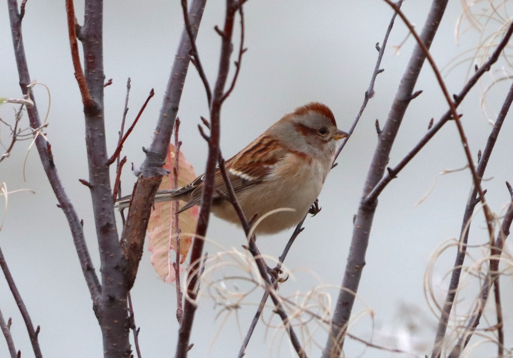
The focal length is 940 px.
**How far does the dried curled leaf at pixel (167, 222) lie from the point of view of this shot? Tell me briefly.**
The camera is separated from the dried curled leaf at pixel (167, 222) by 21.1 inches.

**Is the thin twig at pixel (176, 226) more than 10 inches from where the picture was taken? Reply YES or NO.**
YES

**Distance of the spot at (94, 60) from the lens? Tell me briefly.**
The spot at (94, 60) lies at roughly 17.9 inches from the camera.

